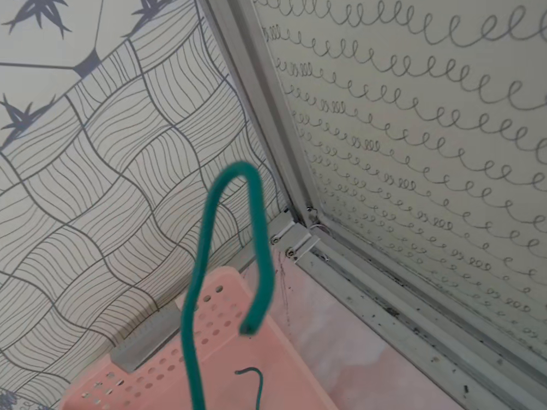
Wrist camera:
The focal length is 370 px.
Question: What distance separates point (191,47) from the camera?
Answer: It's 33.6 centimeters away.

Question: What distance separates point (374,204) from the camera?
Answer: It's 39.1 centimeters away.

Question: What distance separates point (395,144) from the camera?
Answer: It's 31.0 centimeters away.

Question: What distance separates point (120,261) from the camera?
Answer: It's 36.9 centimeters away.

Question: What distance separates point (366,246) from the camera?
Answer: It's 46.5 centimeters away.

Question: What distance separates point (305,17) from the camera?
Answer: It's 29.0 centimeters away.

